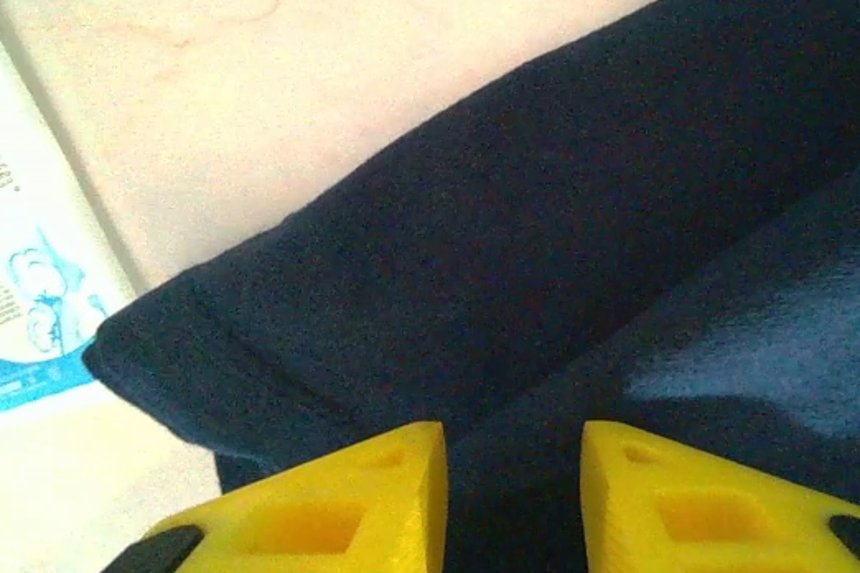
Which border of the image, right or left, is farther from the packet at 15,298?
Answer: Right.
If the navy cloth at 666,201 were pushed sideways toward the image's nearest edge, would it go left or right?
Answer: Right.
